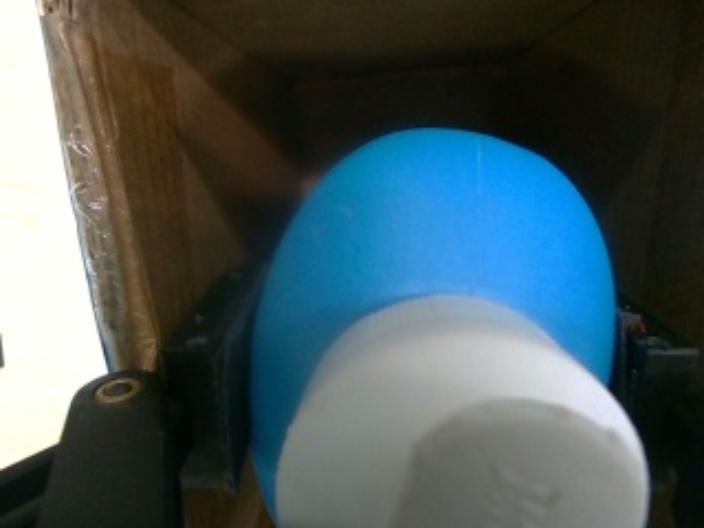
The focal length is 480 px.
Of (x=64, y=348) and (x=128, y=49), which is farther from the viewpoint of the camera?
(x=64, y=348)

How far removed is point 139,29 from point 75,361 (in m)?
0.254

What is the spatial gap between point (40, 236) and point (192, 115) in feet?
0.746

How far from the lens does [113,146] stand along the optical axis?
0.067 m

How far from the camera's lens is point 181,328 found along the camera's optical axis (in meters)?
0.072

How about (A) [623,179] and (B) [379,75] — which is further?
(B) [379,75]

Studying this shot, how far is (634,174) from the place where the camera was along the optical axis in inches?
3.88

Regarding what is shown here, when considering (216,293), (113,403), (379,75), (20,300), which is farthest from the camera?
(20,300)

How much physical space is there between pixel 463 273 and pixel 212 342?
0.037 m

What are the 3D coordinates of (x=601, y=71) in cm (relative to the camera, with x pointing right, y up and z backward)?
(5.1, 3.9, -9.7)

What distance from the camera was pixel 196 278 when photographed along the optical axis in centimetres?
8.2

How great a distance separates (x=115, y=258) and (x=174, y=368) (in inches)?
0.72

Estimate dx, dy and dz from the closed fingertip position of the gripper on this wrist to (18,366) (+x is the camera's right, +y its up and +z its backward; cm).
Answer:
(-20.6, -5.2, -16.6)

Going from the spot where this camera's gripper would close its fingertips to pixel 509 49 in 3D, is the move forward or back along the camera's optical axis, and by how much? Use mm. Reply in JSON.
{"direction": "forward", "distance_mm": 59}

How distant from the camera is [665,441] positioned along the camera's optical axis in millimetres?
70

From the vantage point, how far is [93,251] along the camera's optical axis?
0.068 metres

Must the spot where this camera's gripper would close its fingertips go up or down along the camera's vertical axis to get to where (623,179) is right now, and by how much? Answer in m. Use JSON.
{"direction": "up", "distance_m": 0.026}

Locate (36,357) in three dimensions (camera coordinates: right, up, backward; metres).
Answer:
(-0.183, -0.054, -0.277)

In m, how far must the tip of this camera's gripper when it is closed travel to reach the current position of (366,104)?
0.139

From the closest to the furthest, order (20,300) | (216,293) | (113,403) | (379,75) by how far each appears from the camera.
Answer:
(113,403) → (216,293) → (379,75) → (20,300)

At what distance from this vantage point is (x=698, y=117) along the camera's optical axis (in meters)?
0.079

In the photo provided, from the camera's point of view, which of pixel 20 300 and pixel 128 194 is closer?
pixel 128 194

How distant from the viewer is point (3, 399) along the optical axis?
28.6 centimetres

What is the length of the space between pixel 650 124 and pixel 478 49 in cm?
9.2

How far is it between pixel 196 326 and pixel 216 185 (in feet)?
0.106

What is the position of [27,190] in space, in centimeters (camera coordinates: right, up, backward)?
(-17.3, 3.9, -25.5)

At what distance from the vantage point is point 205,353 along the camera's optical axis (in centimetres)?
6.7
